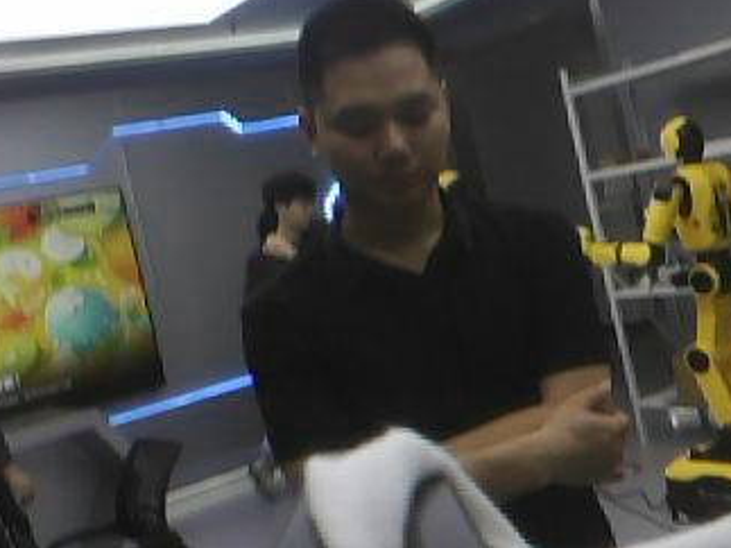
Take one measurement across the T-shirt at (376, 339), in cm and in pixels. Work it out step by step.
Physical span ≈ 39.0 cm
Opposite edges: (254, 381), (586, 268)
Apparent span = √((586 - 254)² + (381 - 268)²) = 351 px
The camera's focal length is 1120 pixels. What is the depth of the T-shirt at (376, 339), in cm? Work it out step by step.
Depth = focal length · physical span / apparent span = 1120 · 39.0 / 351 = 124.4 cm
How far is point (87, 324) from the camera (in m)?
5.52
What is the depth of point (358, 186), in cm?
117.2
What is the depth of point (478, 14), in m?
6.15
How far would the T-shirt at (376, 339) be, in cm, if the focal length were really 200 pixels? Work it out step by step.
Depth = focal length · physical span / apparent span = 200 · 39.0 / 351 = 22.2 cm
